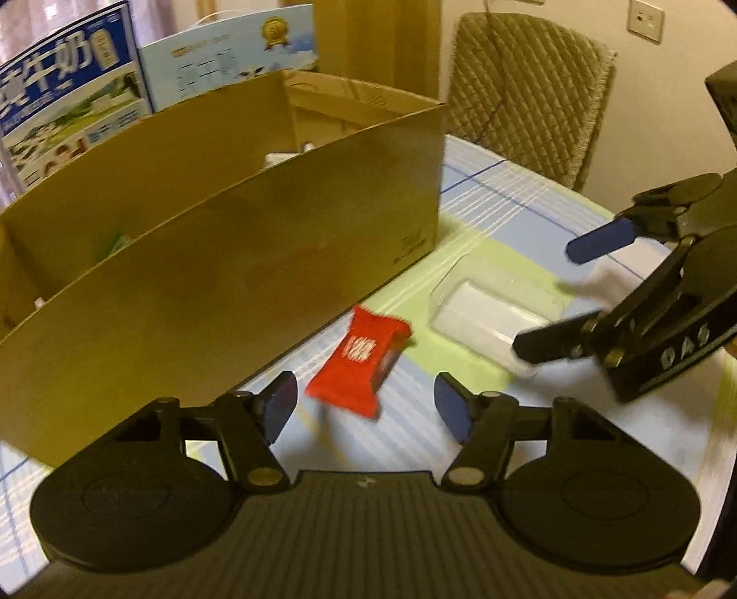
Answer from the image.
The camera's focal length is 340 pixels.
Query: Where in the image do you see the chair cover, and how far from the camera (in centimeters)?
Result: (529, 92), 64 cm
